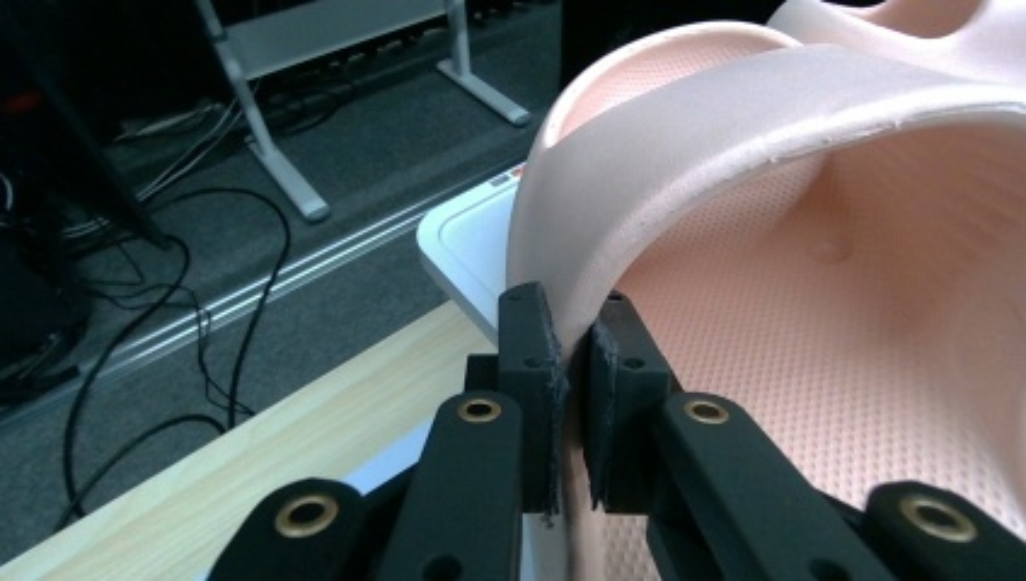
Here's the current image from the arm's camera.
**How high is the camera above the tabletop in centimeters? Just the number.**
34.1

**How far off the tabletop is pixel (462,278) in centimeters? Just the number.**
18.8

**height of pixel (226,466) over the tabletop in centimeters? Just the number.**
0.0

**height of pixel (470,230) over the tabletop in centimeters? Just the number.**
18.9

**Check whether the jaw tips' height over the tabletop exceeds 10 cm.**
yes

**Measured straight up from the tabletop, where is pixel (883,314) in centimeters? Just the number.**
19.5

